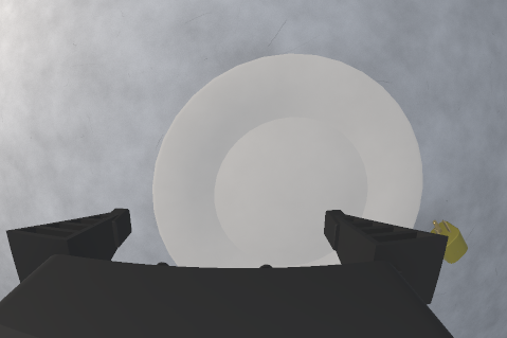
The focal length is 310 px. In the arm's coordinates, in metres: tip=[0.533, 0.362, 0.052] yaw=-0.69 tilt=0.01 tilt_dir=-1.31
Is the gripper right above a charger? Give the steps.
Charger: pixel (454, 241)
Going straight down, the gripper lands at: (232, 172)
Error right in the picture: about 0.230 m
Error up in the picture: about -0.070 m
Picture right, in the arm's axes = (cos(yaw), sin(yaw)) = (cos(-0.69), sin(-0.69)) = (0.771, -0.637)
Picture up, in the arm's axes = (-sin(yaw), cos(yaw)) = (0.637, 0.771)
Move = error right * picture right + error up * picture up = 0.230 * (0.771, -0.637) + (-0.070) * (0.637, 0.771) = (0.133, -0.200) m
New position = tip + move = (0.533, 0.362) + (0.133, -0.200) = (0.666, 0.162) m
Length of the move = sqrt(0.133^2 + (-0.200)^2) = 0.240 m
Lined up (within 0.02 m)? 0.240 >= 0.02, so no
